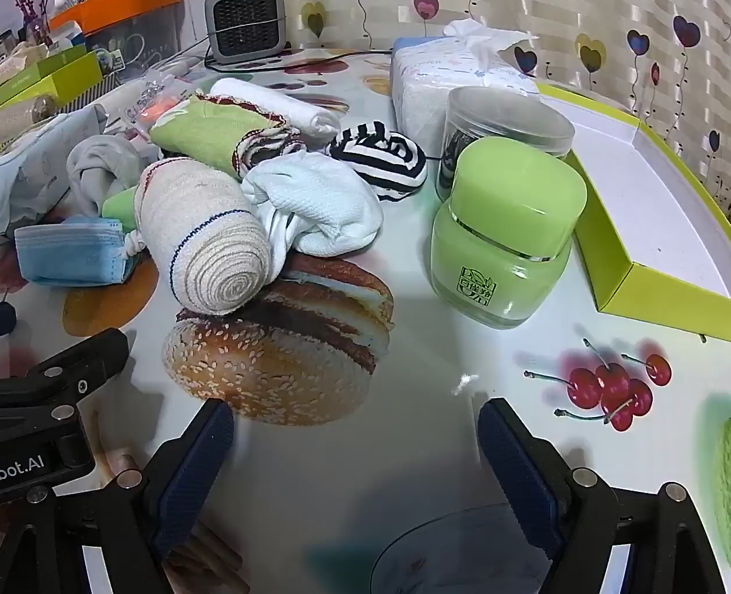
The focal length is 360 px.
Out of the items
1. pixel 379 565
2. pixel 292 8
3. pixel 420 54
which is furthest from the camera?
pixel 292 8

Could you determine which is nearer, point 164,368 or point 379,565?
point 379,565

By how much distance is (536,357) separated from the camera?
5.27 inches

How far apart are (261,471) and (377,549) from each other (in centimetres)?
4.5

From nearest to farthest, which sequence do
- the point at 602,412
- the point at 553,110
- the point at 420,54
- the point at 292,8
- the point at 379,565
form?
the point at 379,565, the point at 602,412, the point at 553,110, the point at 420,54, the point at 292,8

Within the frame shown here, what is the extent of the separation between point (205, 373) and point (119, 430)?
0.142 ft

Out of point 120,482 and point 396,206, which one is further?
point 396,206

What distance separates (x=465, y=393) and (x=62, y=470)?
13.6 cm

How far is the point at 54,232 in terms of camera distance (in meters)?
0.133

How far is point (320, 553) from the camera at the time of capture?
0.288ft

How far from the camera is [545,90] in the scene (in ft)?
0.970

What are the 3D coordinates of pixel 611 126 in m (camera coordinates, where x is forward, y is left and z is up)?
(0.298, -0.275, 0.191)

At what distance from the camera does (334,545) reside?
0.090 meters

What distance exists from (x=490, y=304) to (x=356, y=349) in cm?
5.4

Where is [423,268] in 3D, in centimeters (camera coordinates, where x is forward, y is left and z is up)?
(16.3, -2.7, 1.3)

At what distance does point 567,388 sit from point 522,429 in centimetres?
5.1

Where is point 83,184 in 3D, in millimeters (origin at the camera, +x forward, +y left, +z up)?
(153, 162, 67)

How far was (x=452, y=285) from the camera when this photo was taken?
0.452 feet

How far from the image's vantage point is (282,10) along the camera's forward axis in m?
0.406

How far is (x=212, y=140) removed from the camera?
17.5 cm

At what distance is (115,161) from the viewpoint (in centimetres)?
16.9

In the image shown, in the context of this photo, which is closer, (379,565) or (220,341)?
(379,565)

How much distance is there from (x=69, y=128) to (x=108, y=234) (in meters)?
0.189
